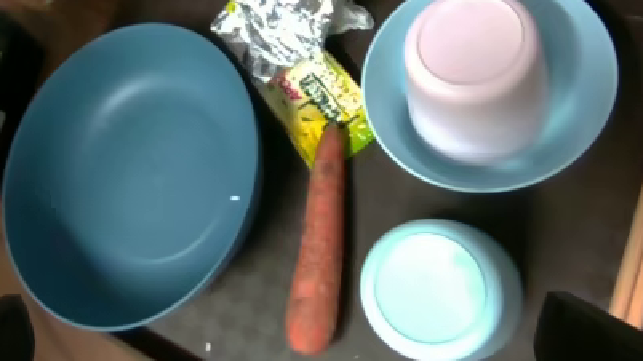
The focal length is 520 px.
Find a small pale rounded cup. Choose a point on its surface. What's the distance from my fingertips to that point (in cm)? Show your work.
Where the fingertips would meet: at (270, 338), depth ≈ 9.5 cm
Small pale rounded cup: at (474, 51), depth ≈ 22.3 cm
Ahead = object depth - fingertip depth = 22.3 - 9.5 = 12.8 cm
Right of the fingertips ≈ 8.7 cm
Down from the fingertips ≈ -7.6 cm
Distance = √(ahead² + right² + down²) = √(12.8² + 8.7² + (-7.6)²) = 17.2 cm
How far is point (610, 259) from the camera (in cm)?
25.8
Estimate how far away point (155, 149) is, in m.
0.386
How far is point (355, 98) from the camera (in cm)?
32.6
